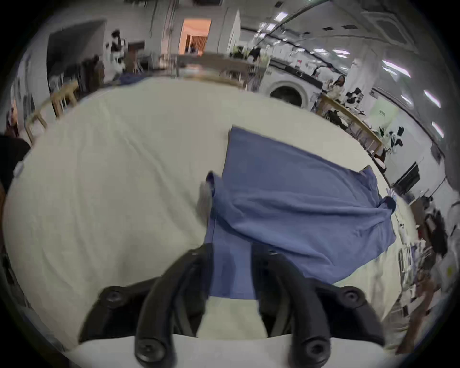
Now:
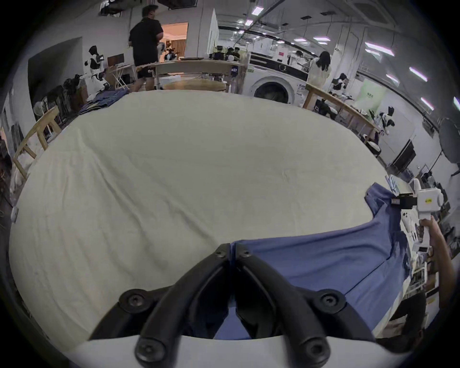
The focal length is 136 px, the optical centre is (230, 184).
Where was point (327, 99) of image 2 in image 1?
[340, 110]
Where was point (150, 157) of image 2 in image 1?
[172, 130]
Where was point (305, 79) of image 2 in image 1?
[319, 88]
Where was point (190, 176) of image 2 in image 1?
[209, 149]
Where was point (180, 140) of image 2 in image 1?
[201, 120]
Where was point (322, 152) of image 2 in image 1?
[329, 154]
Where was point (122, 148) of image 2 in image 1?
[143, 120]
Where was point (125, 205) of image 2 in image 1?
[142, 165]
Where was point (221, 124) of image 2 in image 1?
[239, 114]
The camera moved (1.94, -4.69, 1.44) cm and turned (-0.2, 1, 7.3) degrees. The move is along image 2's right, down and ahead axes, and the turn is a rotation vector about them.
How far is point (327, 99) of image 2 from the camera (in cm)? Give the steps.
Match in image 1: (340, 110)
Lens distortion: too large to triangulate
Estimated depth: about 100.3 cm
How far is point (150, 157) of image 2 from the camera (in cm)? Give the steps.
Match in image 1: (172, 130)
Lens distortion: too large to triangulate
Estimated depth: about 25.0 cm
